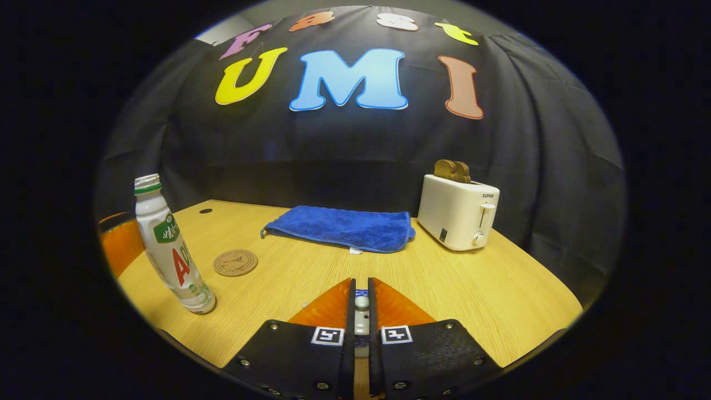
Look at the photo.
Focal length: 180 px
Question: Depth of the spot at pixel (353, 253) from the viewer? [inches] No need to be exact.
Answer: 14

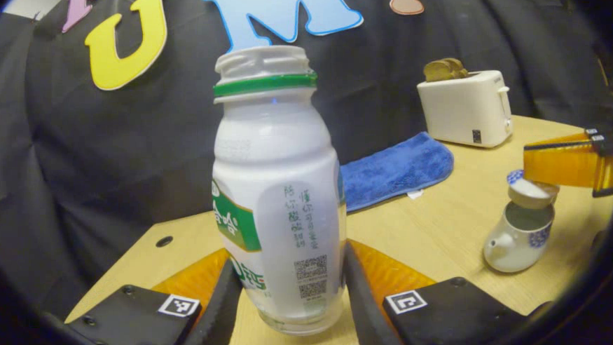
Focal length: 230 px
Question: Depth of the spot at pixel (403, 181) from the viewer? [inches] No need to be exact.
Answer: 14

